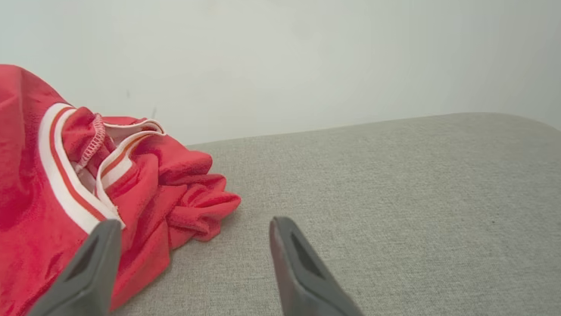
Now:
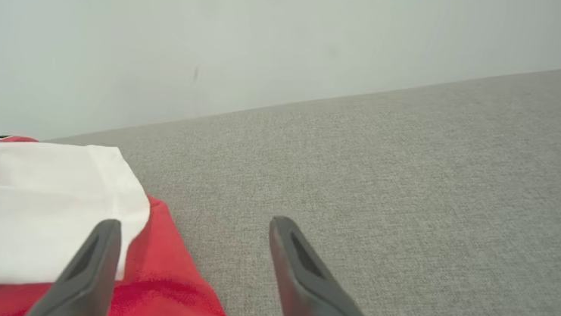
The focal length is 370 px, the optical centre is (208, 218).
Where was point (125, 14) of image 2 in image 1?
[92, 62]
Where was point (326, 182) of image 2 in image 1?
[245, 195]
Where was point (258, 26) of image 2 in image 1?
[205, 77]
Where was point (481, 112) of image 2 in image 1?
[365, 147]
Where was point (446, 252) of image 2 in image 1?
[319, 238]
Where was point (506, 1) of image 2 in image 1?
[400, 63]
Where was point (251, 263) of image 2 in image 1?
[185, 249]
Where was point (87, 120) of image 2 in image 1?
hidden
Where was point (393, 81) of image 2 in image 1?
[316, 124]
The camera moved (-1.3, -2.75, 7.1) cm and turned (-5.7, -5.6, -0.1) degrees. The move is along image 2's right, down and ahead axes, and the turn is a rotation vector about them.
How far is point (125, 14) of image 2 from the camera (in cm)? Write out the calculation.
Same point in image 1: (92, 62)
Lens distortion: small
Corrected for the turn = (92, 62) rotated by (5.7, 5.6, 0.1) degrees = (126, 21)
Parallax in y = 21 − 14 = 7 px, too small to triangulate
Estimated depth ≈ 47.7 cm
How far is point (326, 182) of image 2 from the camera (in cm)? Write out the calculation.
Same point in image 1: (245, 195)
Lens distortion: small
Corrected for the turn = (245, 195) rotated by (5.7, 5.6, 0.1) degrees = (283, 157)
Parallax in x = 283 − 326 = -43 px
Pixels from centre = 283 − 208 = 75 px
Depth = (focal length × move right − pixels from centre × move ahead) / parallax = (370 × (-1.3) − 75 × 7.1) / (-43) = (-481 − 532.5) / (-43) = -1013.5 / (-43) = 23.6 cm
